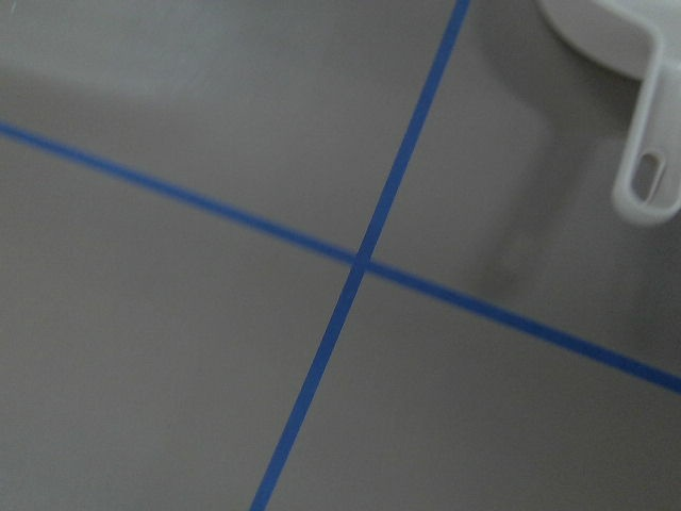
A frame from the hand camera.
How far into the scene is the spot at (421, 225), counting from the camera?
33.8 cm.
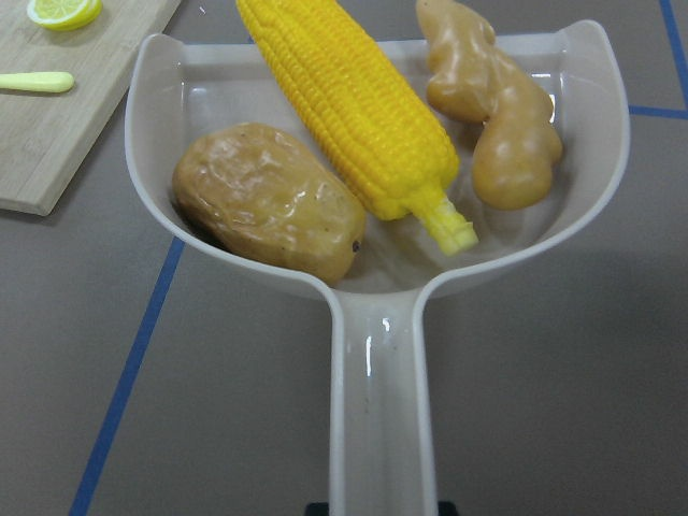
How far into the scene is the spot at (126, 447), counting from the camera?
30.0 cm.
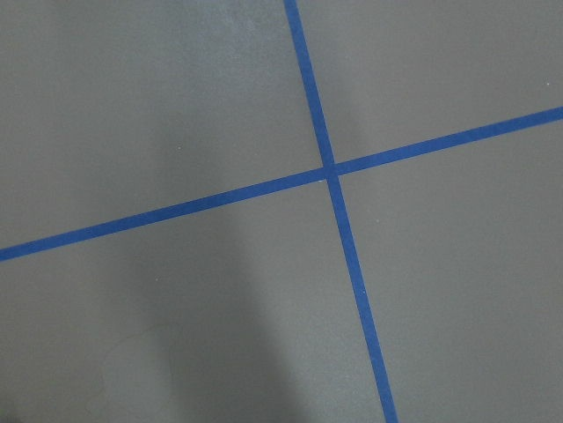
How far into the scene is the spot at (98, 331), counting from the camera?
33.8 cm.
